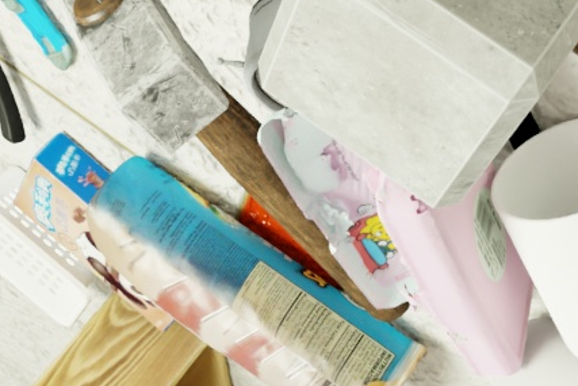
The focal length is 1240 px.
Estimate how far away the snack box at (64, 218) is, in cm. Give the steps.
Endpoints: (18, 189), (172, 322)
Real size ≈ 14.8 cm
Apparent size = √((172 - 18)² + (322 - 189)²) = 203 px
Distance from the camera = focal length × real size / apparent size = 1240 × 14.8 / 203 = 90.4 cm
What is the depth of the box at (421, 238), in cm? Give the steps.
Endpoints: (262, 124), (531, 299)
Real size ≈ 15.5 cm
Apparent size = √((531 - 262)² + (299 - 124)²) = 321 px
Distance from the camera = focal length × real size / apparent size = 1240 × 15.5 / 321 = 59.9 cm
